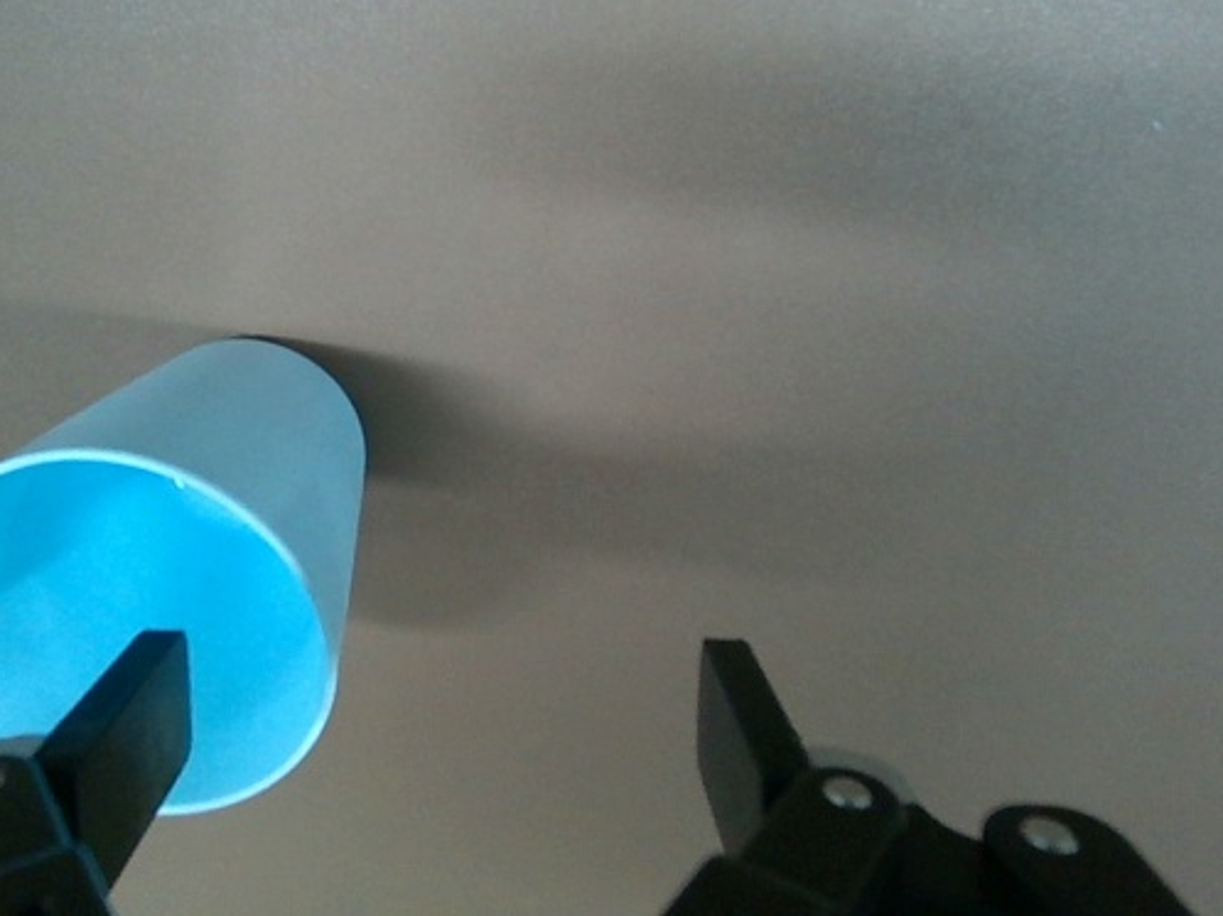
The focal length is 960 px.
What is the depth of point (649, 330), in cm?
22.8
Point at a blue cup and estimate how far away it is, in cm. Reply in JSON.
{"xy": [148, 516], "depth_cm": 23.8}
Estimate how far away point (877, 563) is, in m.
0.247
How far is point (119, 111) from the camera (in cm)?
21.7
